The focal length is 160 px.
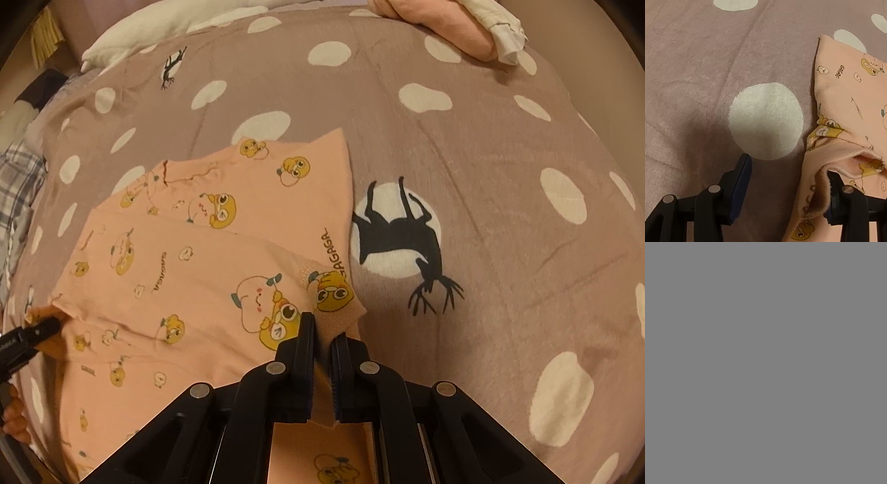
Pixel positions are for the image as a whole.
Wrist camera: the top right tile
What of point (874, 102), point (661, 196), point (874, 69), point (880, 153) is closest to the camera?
point (661, 196)

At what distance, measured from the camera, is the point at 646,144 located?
11.2 centimetres

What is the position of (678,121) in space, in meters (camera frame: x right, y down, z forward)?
(-0.076, 0.001, 0.125)

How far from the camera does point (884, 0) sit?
0.262 meters

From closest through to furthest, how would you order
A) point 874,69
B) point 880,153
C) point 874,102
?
1. point 880,153
2. point 874,102
3. point 874,69

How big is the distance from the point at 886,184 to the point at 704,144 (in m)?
0.201

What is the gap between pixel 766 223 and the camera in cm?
11.3

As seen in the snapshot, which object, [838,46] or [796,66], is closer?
[796,66]

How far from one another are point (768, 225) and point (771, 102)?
10.8 cm

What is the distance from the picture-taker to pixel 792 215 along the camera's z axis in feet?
0.386

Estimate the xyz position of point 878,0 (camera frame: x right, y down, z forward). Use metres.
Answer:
(0.293, -0.327, 0.265)

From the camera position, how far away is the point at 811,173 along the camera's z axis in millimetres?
98

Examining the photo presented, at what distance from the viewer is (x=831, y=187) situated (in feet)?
0.260

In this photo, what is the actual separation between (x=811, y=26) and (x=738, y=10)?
10.9 centimetres

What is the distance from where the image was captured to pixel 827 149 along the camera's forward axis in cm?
11.3

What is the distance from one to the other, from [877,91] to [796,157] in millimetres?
151

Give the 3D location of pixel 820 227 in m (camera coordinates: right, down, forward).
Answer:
(0.044, 0.092, 0.111)

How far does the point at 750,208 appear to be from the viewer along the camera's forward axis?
0.115 meters

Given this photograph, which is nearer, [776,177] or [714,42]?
[776,177]

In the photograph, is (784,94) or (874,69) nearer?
(784,94)

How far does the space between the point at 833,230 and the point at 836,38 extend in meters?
0.250

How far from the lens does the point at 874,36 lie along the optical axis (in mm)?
245

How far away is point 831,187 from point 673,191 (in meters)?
0.115
